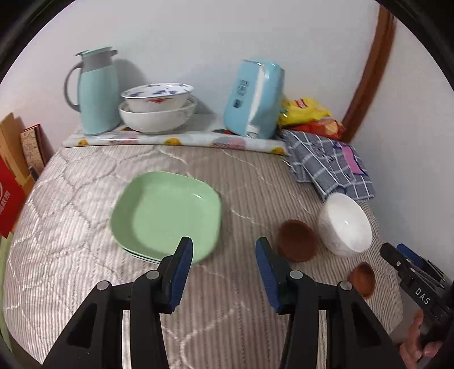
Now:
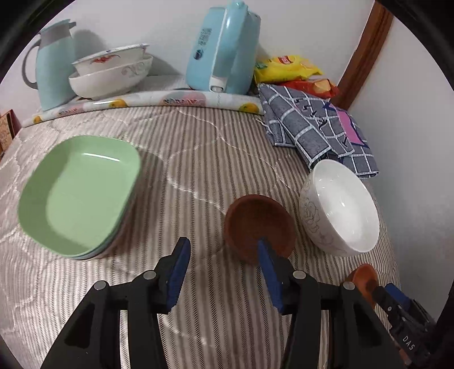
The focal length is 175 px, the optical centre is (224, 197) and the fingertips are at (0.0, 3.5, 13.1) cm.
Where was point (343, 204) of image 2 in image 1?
[347, 222]
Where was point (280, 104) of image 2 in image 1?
[302, 151]
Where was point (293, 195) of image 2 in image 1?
[313, 218]
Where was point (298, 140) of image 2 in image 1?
[315, 178]
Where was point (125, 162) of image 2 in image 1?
[204, 197]
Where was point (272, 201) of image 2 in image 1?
[303, 224]
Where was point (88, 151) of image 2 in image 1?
[166, 185]
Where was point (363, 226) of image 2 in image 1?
[361, 237]
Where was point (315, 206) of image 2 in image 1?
[329, 225]
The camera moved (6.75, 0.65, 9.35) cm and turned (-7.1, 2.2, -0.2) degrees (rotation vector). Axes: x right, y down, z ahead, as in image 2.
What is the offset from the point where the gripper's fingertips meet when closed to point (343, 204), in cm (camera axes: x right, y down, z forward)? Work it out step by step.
In image 1: (347, 222)
Lens distortion: too large to triangulate
Estimated depth ~ 20.0 cm
Right of the camera ~ 16.5 cm
Down from the camera ~ 1.0 cm
From the fingertips = (right, down, depth) - fingertips = (16.5, 1.0, 20.0) - (0.0, 3.5, 13.1) = (16.5, -2.5, 6.9) cm
Between the fingers? no
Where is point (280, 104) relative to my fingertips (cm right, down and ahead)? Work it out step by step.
In image 1: (302, 151)
Lens distortion: too large to triangulate
Estimated depth ~ 24.5 cm
Right of the camera ~ 9.1 cm
Down from the camera ~ -15.0 cm
From the fingertips = (right, down, depth) - fingertips = (9.1, -15.0, 24.5) - (0.0, 3.5, 13.1) = (9.1, -18.5, 11.4) cm
Between the fingers? no
